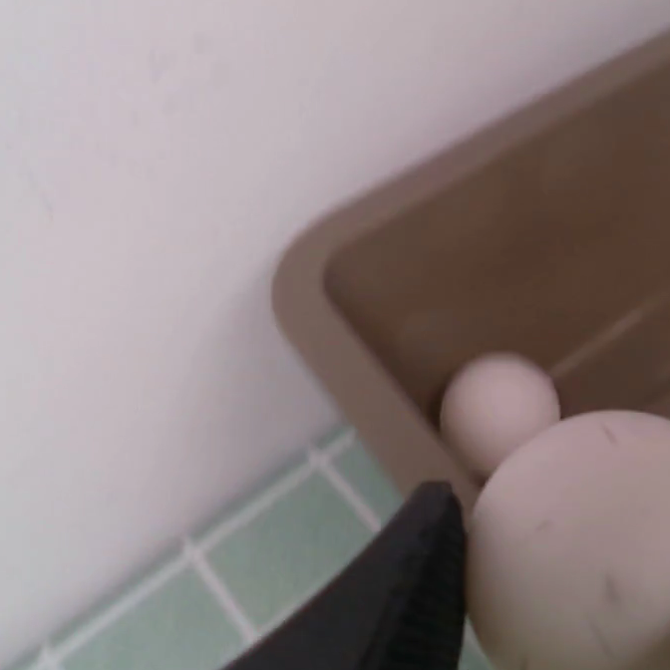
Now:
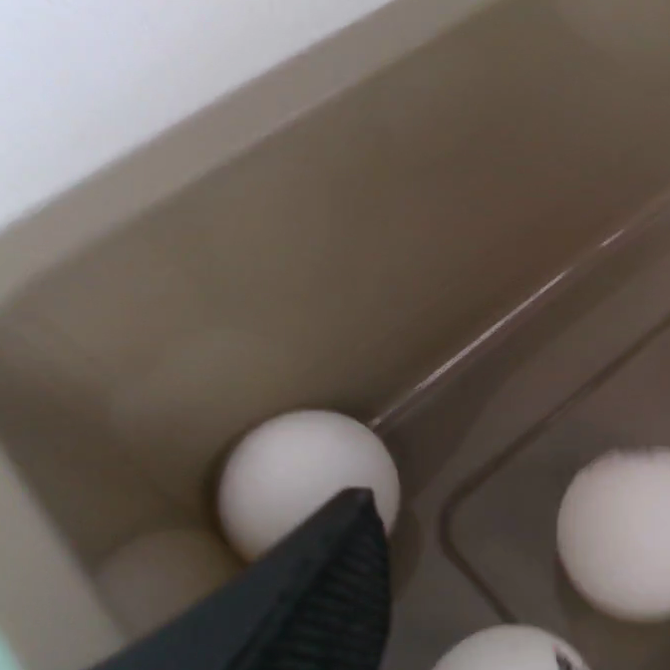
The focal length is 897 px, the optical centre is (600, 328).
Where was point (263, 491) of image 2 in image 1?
[480, 396]
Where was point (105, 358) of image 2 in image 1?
[393, 295]
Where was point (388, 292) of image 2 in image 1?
[560, 278]
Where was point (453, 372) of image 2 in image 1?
[598, 347]
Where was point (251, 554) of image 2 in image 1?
[471, 439]
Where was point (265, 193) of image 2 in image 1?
[496, 194]
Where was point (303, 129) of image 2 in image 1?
[523, 153]
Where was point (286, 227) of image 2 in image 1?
[505, 220]
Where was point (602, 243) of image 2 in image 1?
out of view
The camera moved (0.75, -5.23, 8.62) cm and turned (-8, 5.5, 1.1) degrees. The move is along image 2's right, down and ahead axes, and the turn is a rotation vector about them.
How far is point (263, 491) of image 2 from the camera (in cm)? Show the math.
Same point in image 1: (480, 396)
Lens distortion: small
Corrected for the turn = (480, 396) rotated by (8, -5.5, -1.1) degrees = (391, 274)
Parallax in y = 274 - 491 = -217 px
Pixels from centre = 274 - 328 = -54 px
Depth = (focal length × move down - pixels from centre × move ahead) / parallax = (897 × (-5.23) - (-54) × 8.62) / (-217) = (-4691.31 - (-465.48)) / (-217) = -4225.83 / (-217) = 19.5 cm
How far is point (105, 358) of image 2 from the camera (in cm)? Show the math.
Same point in image 1: (393, 295)
Lens distortion: small
Corrected for the turn = (393, 295) rotated by (8, -5.5, -1.1) degrees = (294, 170)
Parallax in x = 294 - 105 = 189 px
Pixels from centre = 294 - 600 = -306 px
Depth = (focal length × move right - pixels from centre × move ahead) / parallax = (897 × 0.75 - (-306) × 8.62) / 189 = (672.75 - (-2637.72)) / 189 = 3310.47 / 189 = 17.5 cm
